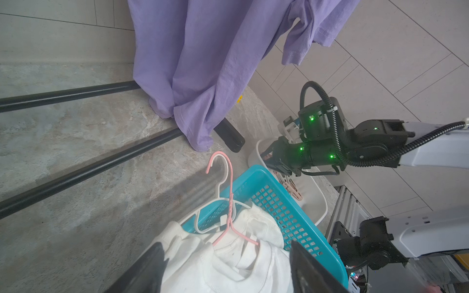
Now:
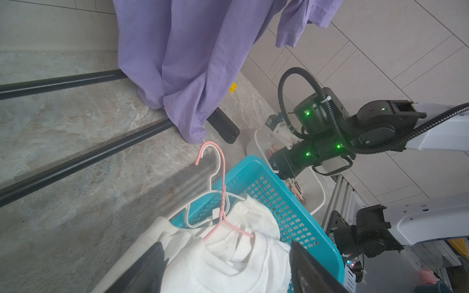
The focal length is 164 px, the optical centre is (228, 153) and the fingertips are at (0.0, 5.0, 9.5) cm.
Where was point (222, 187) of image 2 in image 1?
[229, 195]
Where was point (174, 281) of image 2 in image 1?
[185, 283]
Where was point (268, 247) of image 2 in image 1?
[273, 255]
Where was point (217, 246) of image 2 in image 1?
[224, 252]
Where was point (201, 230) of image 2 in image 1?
[209, 235]
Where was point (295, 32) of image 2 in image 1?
[300, 52]
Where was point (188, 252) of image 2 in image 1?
[198, 256]
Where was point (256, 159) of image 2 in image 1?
[261, 168]
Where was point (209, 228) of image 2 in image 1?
[217, 234]
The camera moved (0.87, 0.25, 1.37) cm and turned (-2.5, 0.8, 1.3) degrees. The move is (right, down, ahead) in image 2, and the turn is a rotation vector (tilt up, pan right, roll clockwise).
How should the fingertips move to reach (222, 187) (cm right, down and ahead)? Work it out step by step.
In image 1: (229, 195)
Lens distortion: small
Corrected for the turn = (229, 195) rotated by (2.5, -0.8, -1.3) degrees = (228, 187)
Disparity in x = 228 - 222 = 6 px, too small to triangulate
Depth by eye ≈ 25.1 cm
Right of the camera ≈ -0.9 cm
Down from the camera ≈ 4.9 cm
From the fingertips = (right, down, depth) - fingertips = (-0.9, 4.9, 25.1) - (0.0, 5.0, 9.5) = (-0.9, -0.1, 15.6) cm
Between the fingers? no
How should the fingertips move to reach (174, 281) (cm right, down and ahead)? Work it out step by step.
In image 1: (185, 283)
Lens distortion: small
Corrected for the turn = (185, 283) rotated by (2.5, -0.8, -1.3) degrees = (187, 273)
Disparity in x = 187 - 174 = 13 px
Pixels from centre = 187 - 228 = -41 px
Depth = (focal length · move right - pixels from centre · move ahead) / disparity = (164 · 0.87 - (-41) · 1.37) / 13 = (142.68 - (-56.17)) / 13 = 198.85 / 13 = 15.3 cm
Right of the camera ≈ -5.0 cm
Down from the camera ≈ 11.2 cm
From the fingertips = (right, down, depth) - fingertips = (-5.0, 11.2, 15.3) - (0.0, 5.0, 9.5) = (-5.0, 6.2, 5.8) cm
Between the fingers? no
